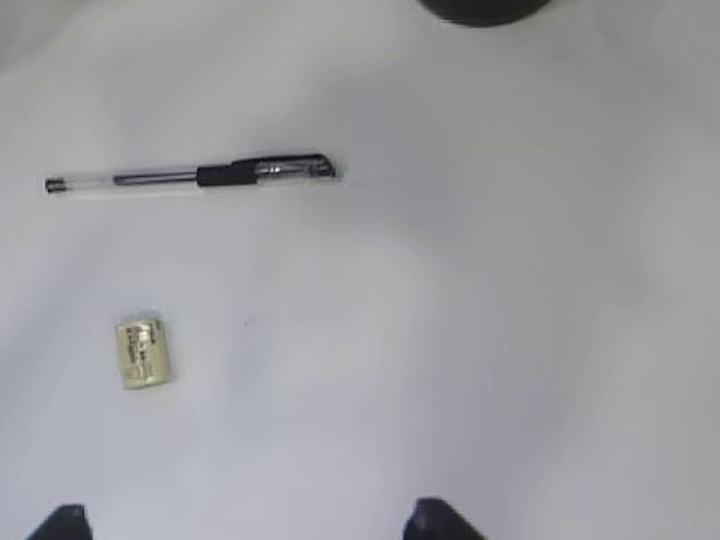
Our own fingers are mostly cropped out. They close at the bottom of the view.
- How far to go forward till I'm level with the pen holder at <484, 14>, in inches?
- 11.7in
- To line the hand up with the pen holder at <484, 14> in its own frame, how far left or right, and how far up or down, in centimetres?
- 11.5cm right, 6.0cm up
